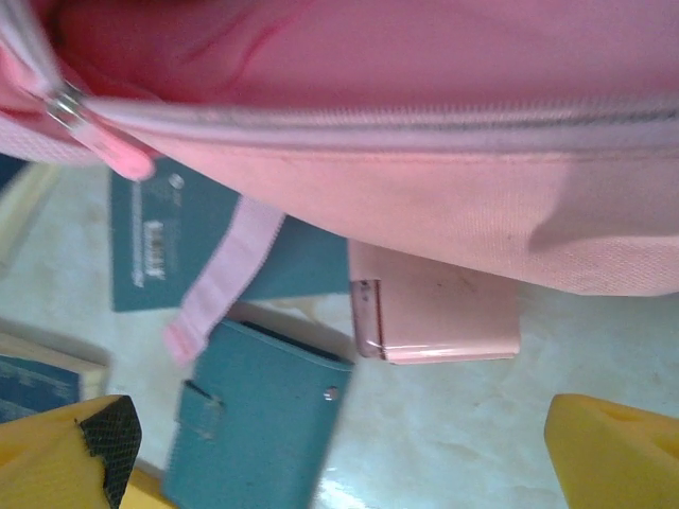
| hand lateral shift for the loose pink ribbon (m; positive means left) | 0.06 |
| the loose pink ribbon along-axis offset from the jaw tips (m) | 0.12 |
